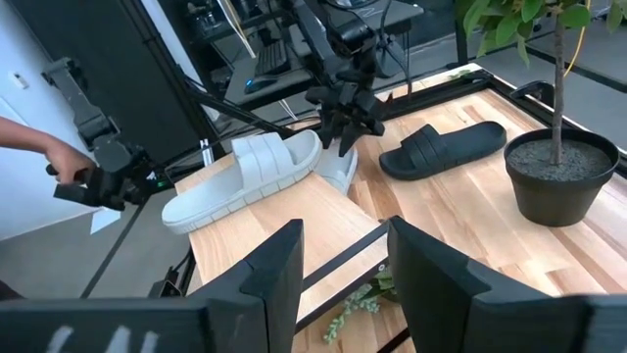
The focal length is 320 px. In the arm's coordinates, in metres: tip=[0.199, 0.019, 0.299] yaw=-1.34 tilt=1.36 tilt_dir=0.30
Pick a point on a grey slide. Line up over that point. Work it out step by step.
Grey slide: at (275, 161)
Spot straight below the gripper: below the picture
Error right in the picture ≈ -0.117 m
Error up in the picture ≈ 0.307 m
Picture right, in the arm's axes = (cos(yaw), sin(yaw)) = (cos(-1.34), sin(-1.34)) = (0.229, -0.973)
Picture up, in the arm's axes = (-sin(yaw), cos(yaw)) = (0.973, 0.229)
Move = error right × picture right + error up × picture up = -0.117 × (0.229, -0.973) + 0.307 × (0.973, 0.229) = (0.272, 0.184) m
Goal = tip + move = (0.199, 0.019) + (0.272, 0.184) = (0.471, 0.203) m
Distance to move = √(0.272² + 0.184²) = 0.328 m
Lined up already (within 0.02 m)? 0.328 ≥ 0.02, so no
